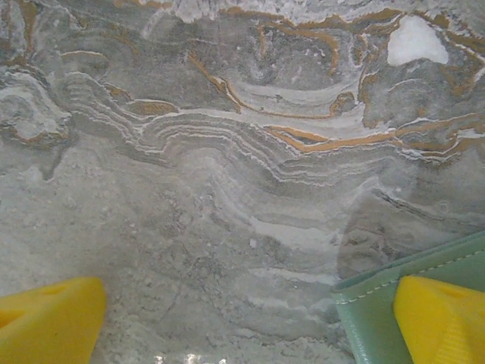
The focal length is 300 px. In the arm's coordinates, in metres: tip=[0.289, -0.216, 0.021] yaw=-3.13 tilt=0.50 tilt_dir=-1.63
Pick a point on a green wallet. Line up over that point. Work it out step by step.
Green wallet: at (364, 296)
Going straight down, the gripper lands at: (249, 287)
Error right in the picture ≈ 0.036 m
Error up in the picture ≈ 0.000 m
Picture right, in the arm's axes = (cos(yaw), sin(yaw)) = (cos(-3.13), sin(-3.13)) = (-1.000, -0.012)
Picture up, in the arm's axes = (-sin(yaw), cos(yaw)) = (0.012, -1.000)
Move = error right × picture right + error up × picture up = 0.036 × (-1.000, -0.012) + 0.000 × (0.012, -1.000) = (-0.036, 0.000) m
New position = tip + move = (0.289, -0.216) + (-0.036, 0.000) = (0.253, -0.216) m
Length of the move = √((-0.036)² + 0.000²) = 0.036 m
Lined up to begin with (within 0.02 m)? 0.036 ≥ 0.02, so no
